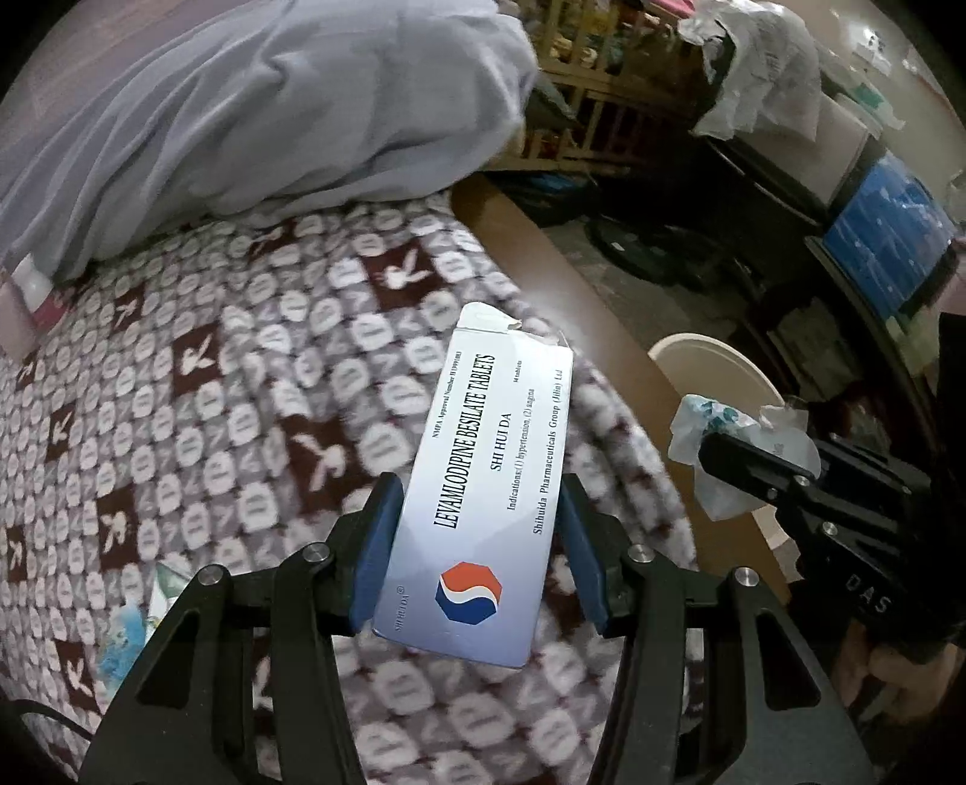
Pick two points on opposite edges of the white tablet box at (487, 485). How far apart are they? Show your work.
Physical span ≈ 4.4 cm
Opposite edges: (412, 468), (558, 502)
Span in the image = √((558 − 412)² + (502 − 468)²) = 150 px
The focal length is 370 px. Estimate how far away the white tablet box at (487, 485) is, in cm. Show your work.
Depth = focal length × physical span / span in the image = 370 × 4.4 / 150 = 10.9 cm
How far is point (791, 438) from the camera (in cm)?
10.1
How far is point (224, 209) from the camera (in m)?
0.268
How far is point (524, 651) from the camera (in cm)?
8.3
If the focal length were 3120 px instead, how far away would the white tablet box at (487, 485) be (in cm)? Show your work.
Depth = focal length × physical span / span in the image = 3120 × 4.4 / 150 = 91.5 cm
